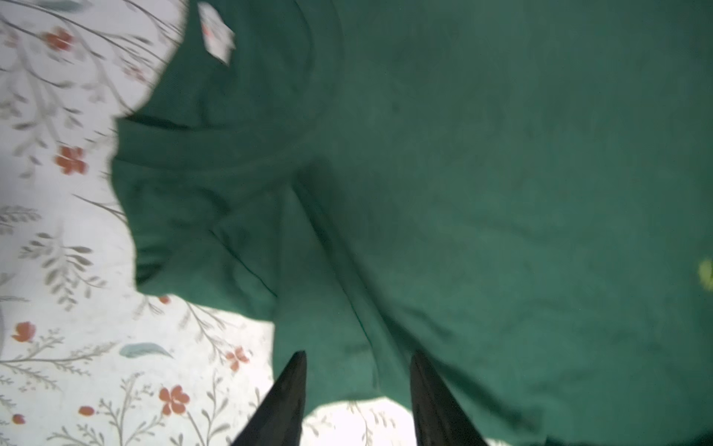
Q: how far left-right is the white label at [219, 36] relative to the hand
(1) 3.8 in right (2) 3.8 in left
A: 2
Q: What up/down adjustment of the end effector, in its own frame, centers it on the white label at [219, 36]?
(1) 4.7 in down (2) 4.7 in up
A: 2
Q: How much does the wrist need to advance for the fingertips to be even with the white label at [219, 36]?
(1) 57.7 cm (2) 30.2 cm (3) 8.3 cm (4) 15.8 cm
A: 4
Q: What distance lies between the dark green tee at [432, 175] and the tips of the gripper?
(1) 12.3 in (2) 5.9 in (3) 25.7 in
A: 2
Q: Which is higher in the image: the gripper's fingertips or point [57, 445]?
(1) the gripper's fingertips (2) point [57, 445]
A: 1
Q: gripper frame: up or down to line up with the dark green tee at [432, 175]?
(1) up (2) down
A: 1
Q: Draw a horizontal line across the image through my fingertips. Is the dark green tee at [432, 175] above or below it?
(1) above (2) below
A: 1
